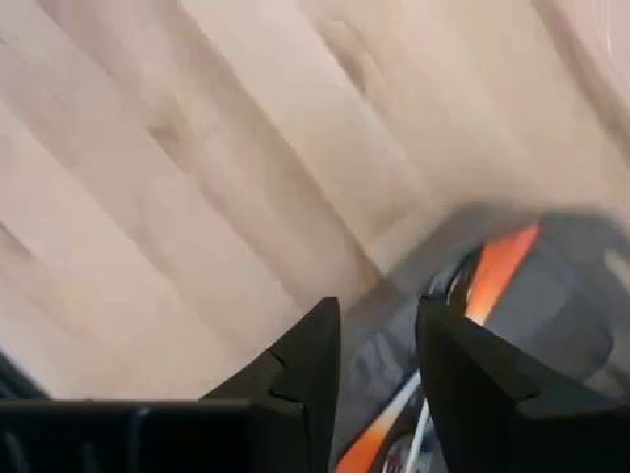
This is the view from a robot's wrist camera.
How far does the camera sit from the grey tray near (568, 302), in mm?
Somewhere near 221 mm.
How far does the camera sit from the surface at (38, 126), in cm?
21.6 cm, roughly.
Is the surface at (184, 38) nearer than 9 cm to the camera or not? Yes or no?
No.
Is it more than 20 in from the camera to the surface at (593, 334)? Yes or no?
No.
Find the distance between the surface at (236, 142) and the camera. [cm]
Its depth is about 21.2 cm.
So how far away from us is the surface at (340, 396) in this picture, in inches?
I'd estimate 9.6 in.
